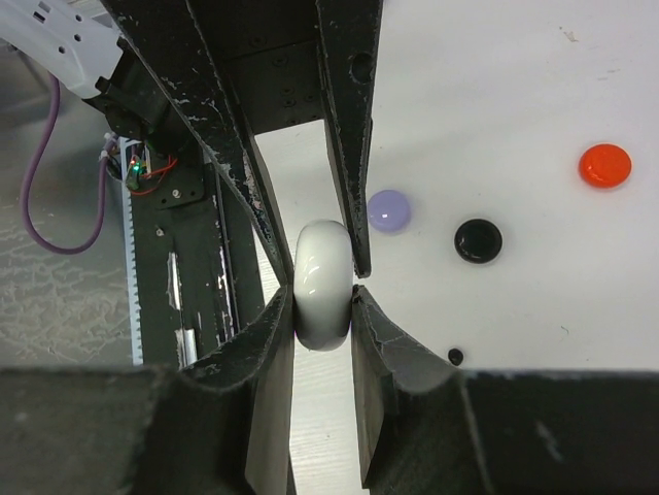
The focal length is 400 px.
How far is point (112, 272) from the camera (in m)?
0.50
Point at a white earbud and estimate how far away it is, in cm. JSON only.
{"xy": [323, 255], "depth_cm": 13.4}
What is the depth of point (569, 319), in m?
0.41
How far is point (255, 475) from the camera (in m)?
0.07
